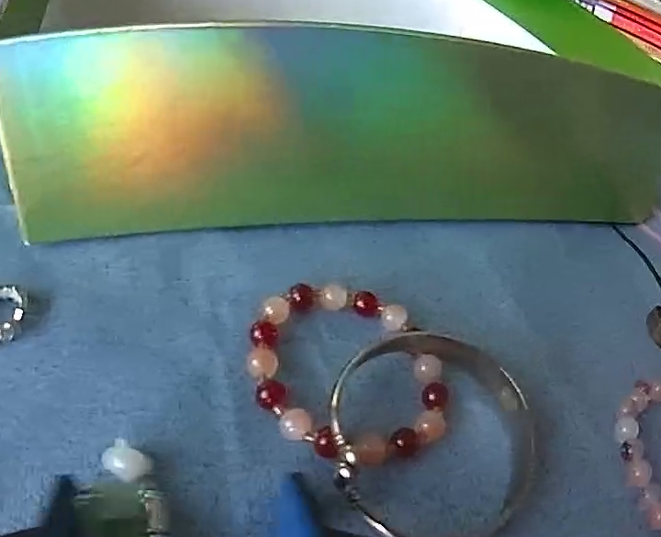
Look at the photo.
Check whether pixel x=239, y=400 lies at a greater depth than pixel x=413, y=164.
No.
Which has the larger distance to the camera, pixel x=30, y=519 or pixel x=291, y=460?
Pixel x=291, y=460.
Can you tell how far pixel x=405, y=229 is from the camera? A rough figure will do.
21 cm.
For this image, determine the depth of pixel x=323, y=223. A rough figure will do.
20 cm.
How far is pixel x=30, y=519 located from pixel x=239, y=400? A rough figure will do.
6 cm.
